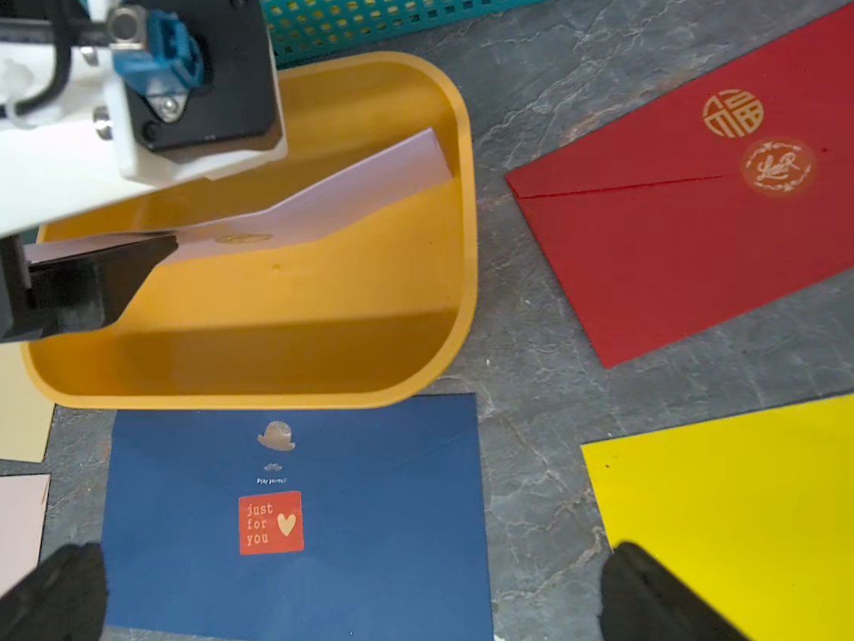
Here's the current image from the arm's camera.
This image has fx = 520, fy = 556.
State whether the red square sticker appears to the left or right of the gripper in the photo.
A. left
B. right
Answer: A
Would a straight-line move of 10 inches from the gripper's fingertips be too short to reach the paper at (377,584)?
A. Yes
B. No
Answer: B
